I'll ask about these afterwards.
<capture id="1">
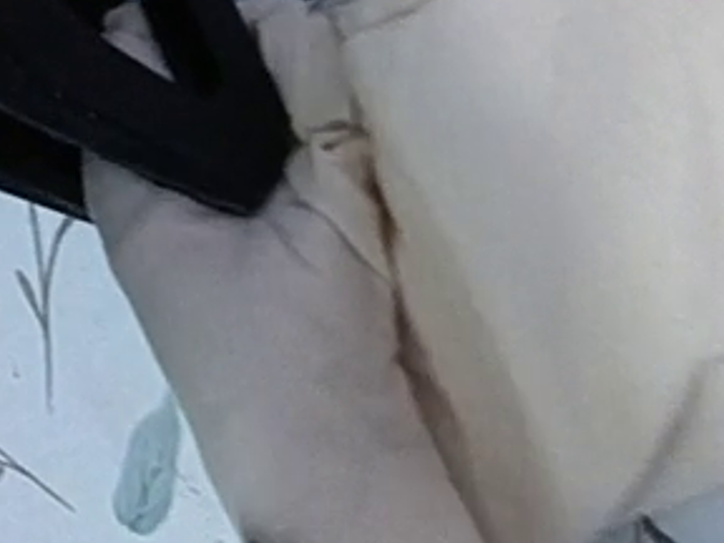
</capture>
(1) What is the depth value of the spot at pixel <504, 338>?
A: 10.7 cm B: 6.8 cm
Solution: A
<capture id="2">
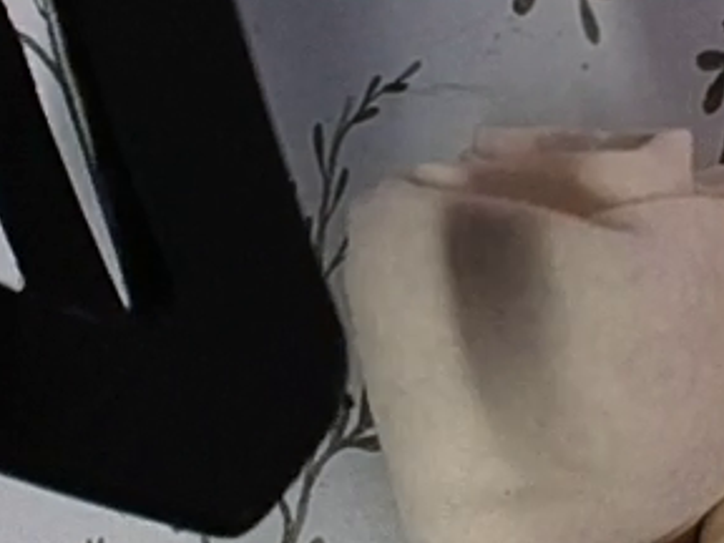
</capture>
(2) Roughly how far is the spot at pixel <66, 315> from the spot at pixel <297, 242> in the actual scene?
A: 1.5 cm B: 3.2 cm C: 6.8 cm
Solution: A
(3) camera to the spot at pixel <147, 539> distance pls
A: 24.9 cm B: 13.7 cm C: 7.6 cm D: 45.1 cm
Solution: B
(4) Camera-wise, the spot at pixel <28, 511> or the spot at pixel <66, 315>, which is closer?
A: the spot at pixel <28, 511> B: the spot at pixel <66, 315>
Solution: B
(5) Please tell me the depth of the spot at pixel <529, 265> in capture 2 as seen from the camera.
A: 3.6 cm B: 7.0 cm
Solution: B
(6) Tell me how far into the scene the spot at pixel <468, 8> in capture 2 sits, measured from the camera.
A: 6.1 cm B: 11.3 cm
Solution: B
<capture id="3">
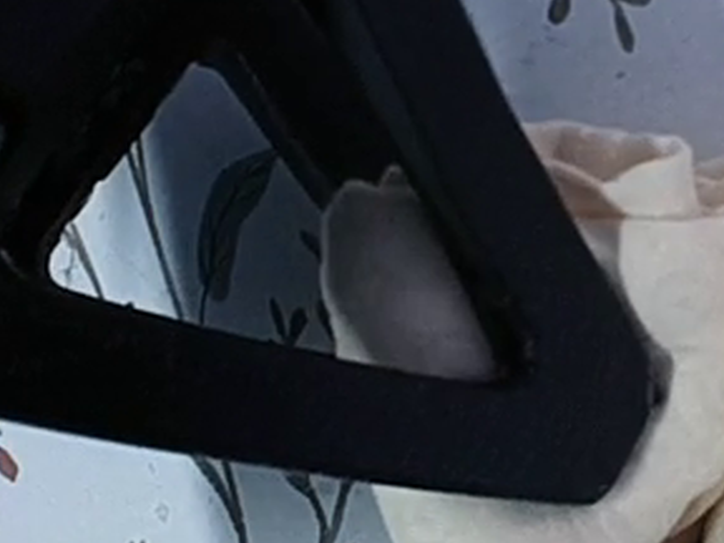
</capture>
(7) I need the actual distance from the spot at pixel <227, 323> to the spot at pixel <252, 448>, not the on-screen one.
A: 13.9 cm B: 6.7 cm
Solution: B
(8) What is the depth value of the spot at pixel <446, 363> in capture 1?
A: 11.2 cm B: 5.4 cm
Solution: A
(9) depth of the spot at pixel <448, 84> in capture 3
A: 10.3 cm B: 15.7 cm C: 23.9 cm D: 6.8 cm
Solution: D
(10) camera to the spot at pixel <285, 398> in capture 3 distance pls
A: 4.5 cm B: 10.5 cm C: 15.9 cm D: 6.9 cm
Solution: D
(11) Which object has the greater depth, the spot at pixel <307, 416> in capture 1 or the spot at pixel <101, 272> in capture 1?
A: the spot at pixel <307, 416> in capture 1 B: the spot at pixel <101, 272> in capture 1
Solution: B
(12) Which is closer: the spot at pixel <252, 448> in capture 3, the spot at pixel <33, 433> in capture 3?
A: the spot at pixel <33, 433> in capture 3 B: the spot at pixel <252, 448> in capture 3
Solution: B
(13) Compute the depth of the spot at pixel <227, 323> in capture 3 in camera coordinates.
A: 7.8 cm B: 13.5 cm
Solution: B
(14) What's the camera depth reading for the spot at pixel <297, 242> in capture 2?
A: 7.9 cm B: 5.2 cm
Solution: B
